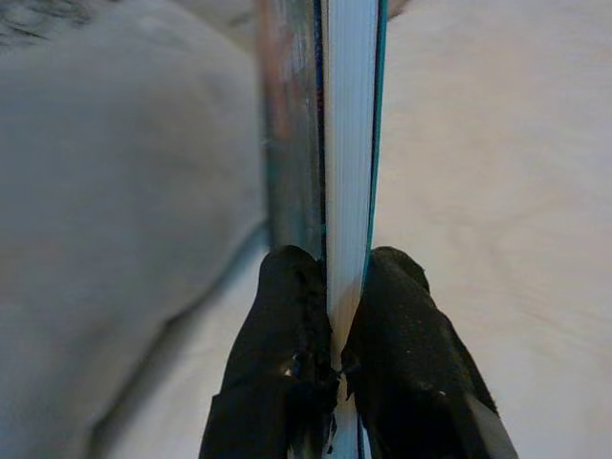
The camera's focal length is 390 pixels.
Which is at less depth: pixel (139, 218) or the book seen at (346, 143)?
I'd say the book seen at (346, 143).
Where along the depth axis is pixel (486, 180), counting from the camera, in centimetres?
The camera is 37.1 cm from pixel (486, 180).
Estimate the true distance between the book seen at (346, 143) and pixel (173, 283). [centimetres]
Estimated: 25.3 cm.
